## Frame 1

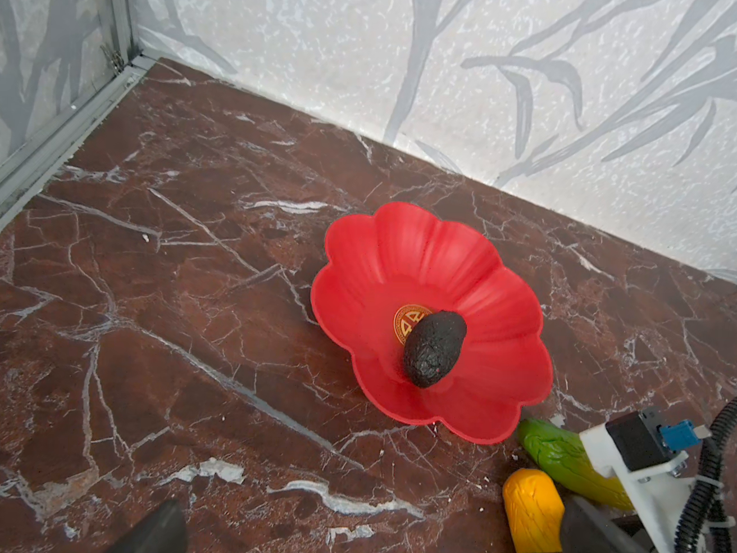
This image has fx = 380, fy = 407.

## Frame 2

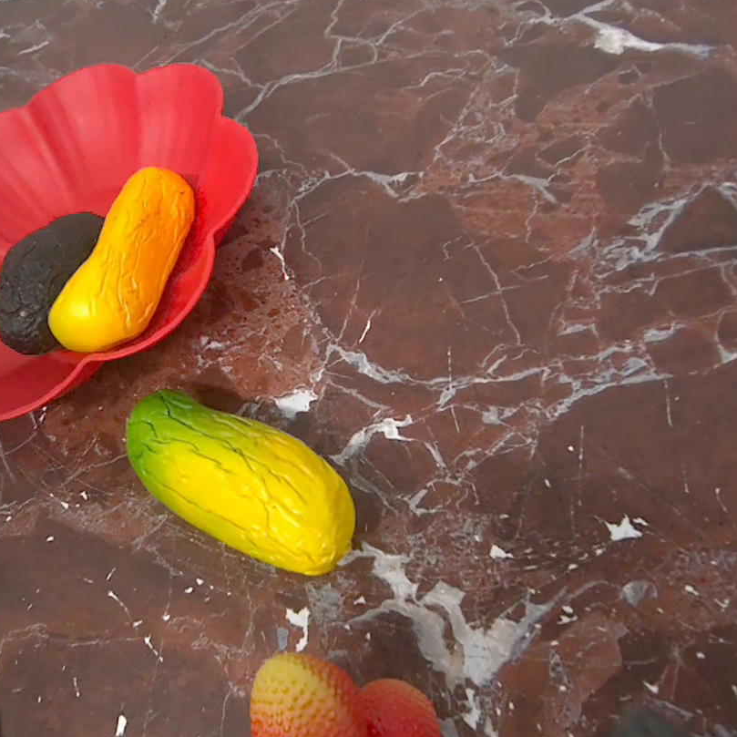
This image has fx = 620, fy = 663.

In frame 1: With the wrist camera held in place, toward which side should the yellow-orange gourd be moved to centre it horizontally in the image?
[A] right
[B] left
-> B
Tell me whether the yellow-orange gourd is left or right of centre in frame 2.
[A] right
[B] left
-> B
